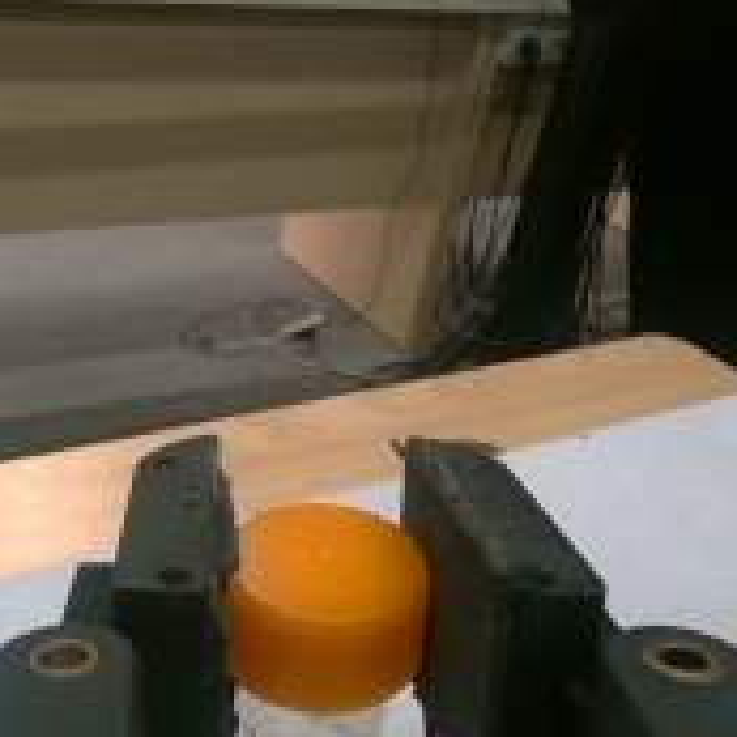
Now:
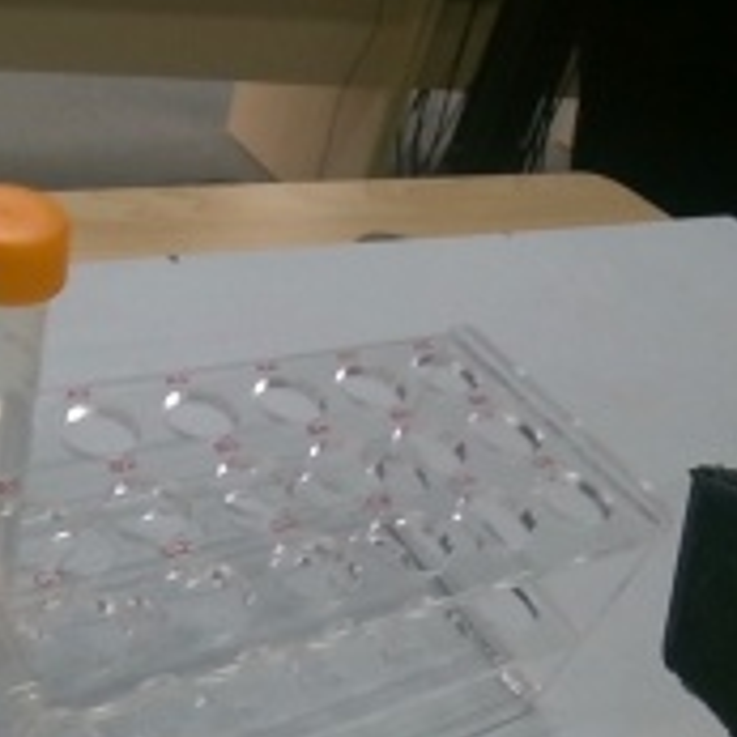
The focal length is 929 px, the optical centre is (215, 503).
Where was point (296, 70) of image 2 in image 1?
[345, 198]
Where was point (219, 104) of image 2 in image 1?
[272, 228]
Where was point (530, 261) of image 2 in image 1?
[610, 466]
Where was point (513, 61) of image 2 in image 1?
[560, 177]
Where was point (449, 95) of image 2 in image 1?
[498, 203]
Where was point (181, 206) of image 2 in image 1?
[259, 436]
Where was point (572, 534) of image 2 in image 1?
out of view
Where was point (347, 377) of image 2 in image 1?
out of view
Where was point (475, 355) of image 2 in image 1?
hidden
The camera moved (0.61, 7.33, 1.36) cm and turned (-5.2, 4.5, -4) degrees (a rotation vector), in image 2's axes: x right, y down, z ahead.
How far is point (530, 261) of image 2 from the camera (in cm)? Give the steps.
In image 1: (610, 466)
Lens distortion: small
With the camera's turn undone = (610, 466) rotated by (5.2, -4.5, 4) degrees = (533, 408)
Disparity in y = 408 - 261 = 147 px
Pixels from centre = 408 - 503 = -95 px
Depth = (focal length · move down - pixels from centre · move ahead) / disparity = (929 · 7.33 - (-95) · 1.36) / 147 = (6809.57 - (-129.2)) / 147 = 6938.77 / 147 = 47.2 cm
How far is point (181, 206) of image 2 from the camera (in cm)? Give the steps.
In image 1: (259, 436)
Lens distortion: small
With the camera's turn undone = (259, 436) rotated by (5.2, -4.5, 4) degrees = (194, 351)
Disparity in y = 351 - 206 = 145 px
Pixels from centre = 351 - 503 = -152 px
Depth = (focal length · move down - pixels from centre · move ahead) / disparity = (929 · 7.33 - (-152) · 1.36) / 145 = (6809.57 - (-206.72)) / 145 = 7016.29 / 145 = 48.4 cm
